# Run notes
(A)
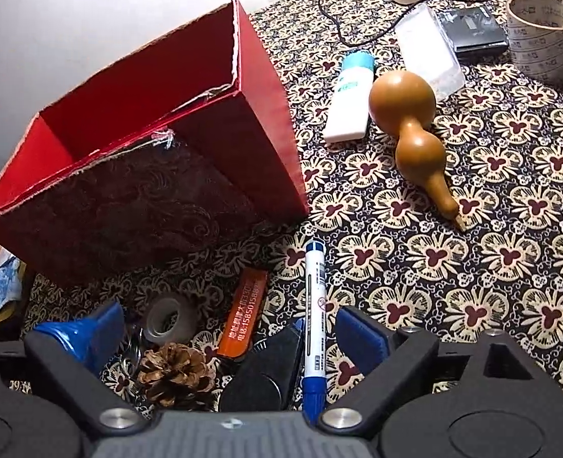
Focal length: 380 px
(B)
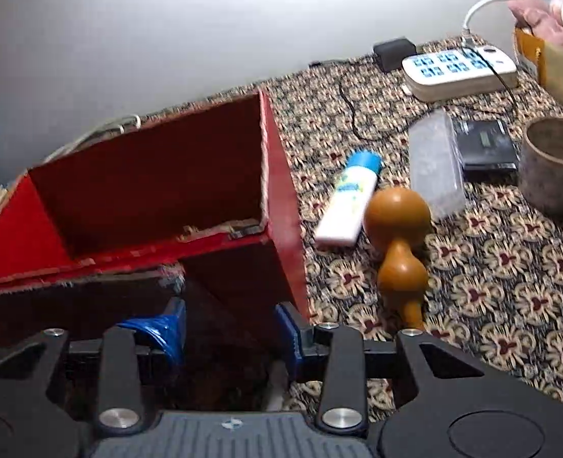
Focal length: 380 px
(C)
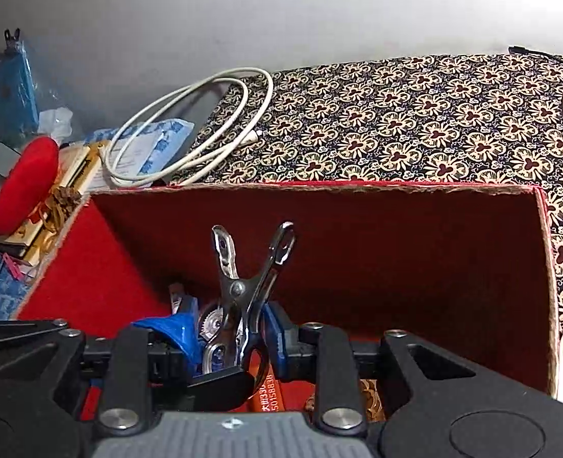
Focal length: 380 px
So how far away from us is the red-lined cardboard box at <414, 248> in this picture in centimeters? 20.0
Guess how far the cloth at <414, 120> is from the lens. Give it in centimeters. 38.4
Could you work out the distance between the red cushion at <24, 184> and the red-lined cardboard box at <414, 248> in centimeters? 55.4
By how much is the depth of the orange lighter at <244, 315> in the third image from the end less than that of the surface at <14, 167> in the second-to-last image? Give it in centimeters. 51.3
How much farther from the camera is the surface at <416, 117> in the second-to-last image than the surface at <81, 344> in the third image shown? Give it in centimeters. 38.4
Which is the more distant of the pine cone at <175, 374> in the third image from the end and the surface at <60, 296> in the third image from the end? surface at <60, 296> in the third image from the end
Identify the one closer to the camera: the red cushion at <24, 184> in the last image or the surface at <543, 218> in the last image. surface at <543, 218> in the last image
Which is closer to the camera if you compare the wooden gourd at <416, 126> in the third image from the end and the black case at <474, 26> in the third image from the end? wooden gourd
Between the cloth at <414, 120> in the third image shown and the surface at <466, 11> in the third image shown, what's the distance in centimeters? 17.9
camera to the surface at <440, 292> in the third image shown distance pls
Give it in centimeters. 22.4
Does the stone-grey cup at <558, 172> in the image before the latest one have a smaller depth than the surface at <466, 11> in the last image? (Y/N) Y
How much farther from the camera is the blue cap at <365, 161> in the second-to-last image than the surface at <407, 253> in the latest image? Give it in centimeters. 18.8
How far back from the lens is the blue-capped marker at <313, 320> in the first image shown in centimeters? 24.4
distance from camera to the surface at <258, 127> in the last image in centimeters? 46.8
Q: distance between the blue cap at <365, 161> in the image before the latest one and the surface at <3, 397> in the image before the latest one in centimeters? 38.4
